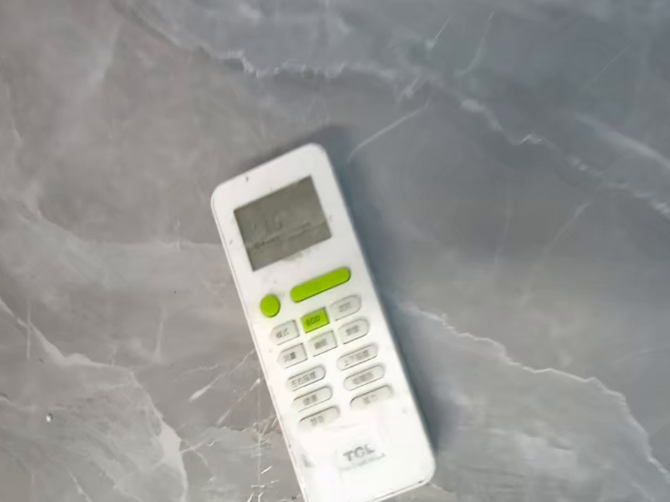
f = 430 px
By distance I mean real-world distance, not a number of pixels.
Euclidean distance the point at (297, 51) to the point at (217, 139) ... 2.1 in
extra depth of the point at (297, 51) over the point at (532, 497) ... 2.2 in
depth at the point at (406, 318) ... 7.3 in
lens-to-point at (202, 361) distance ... 8.1 in
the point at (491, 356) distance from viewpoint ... 6.8 in
